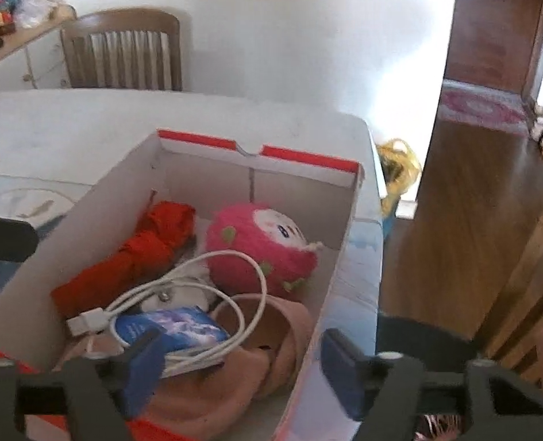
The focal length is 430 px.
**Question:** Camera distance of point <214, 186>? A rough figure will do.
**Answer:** 448 mm

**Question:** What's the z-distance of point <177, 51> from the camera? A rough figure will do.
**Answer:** 1279 mm

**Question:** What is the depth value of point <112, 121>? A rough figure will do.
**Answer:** 680 mm

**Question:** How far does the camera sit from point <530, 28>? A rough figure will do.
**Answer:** 2409 mm

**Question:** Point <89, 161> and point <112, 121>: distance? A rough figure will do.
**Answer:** 124 mm

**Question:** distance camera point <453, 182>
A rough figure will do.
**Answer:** 1893 mm

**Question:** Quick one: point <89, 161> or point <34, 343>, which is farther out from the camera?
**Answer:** point <89, 161>

